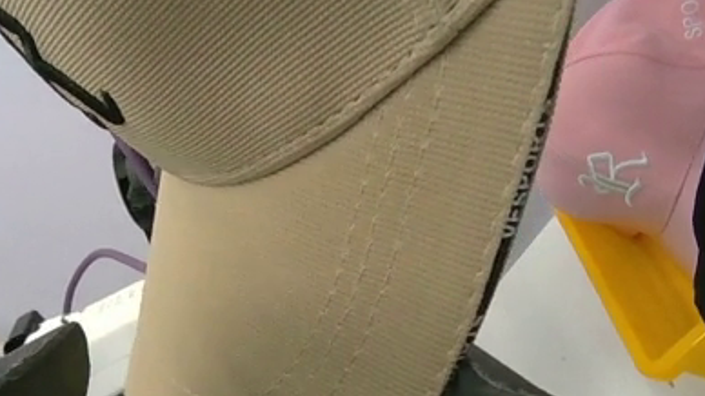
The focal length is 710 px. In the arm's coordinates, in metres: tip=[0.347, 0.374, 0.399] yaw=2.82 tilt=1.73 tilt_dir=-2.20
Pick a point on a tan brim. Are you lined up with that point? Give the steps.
Tan brim: pixel (311, 291)
Going straight down, the gripper lands at: (255, 340)
Error right in the image ≈ 0.023 m
Error up in the image ≈ -0.012 m (measured parallel to the ground, though from here the point appears above the landing spot)
Image right, in the arm's axes = (cos(yaw), sin(yaw)) = (cos(2.82), sin(2.82)) = (-0.949, 0.316)
Image up, in the arm's axes = (-sin(yaw), cos(yaw)) = (-0.316, -0.949)
Move = error right · image right + error up · image up = 0.023 · (-0.949, 0.316) + (-0.012) · (-0.316, -0.949) = (-0.018, 0.019) m
New position = tip + move = (0.347, 0.374) + (-0.018, 0.019) = (0.329, 0.393) m
Distance to move = √((-0.018)² + 0.019²) = 0.026 m
Lined up (within 0.02 m)? 0.026 ≥ 0.02, so no
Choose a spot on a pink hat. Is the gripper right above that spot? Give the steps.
Pink hat: pixel (658, 69)
Going straight down, the gripper lands at: (255, 340)
Error right in the image ≈ 0.086 m
Error up in the image ≈ 0.340 m
Image right, in the arm's axes = (cos(yaw), sin(yaw)) = (cos(2.82), sin(2.82)) = (-0.949, 0.316)
Image up, in the arm's axes = (-sin(yaw), cos(yaw)) = (-0.316, -0.949)
Move = error right · image right + error up · image up = 0.086 · (-0.949, 0.316) + 0.340 · (-0.316, -0.949) = (-0.189, -0.295) m
New position = tip + move = (0.347, 0.374) + (-0.189, -0.295) = (0.158, 0.079) m
Distance to move = √((-0.189)² + (-0.295)²) = 0.350 m
Lined up (within 0.02 m)? 0.350 ≥ 0.02, so no
